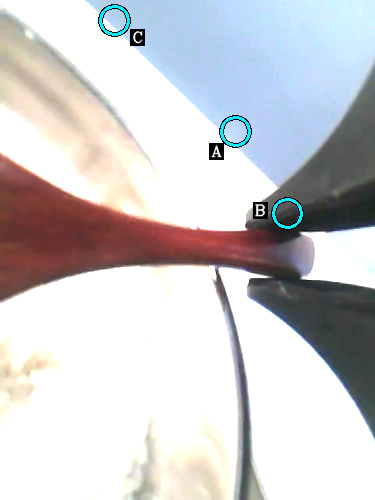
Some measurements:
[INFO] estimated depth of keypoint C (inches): 13
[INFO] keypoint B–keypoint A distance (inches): 15
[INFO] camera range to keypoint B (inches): 4
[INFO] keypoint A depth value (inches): 17
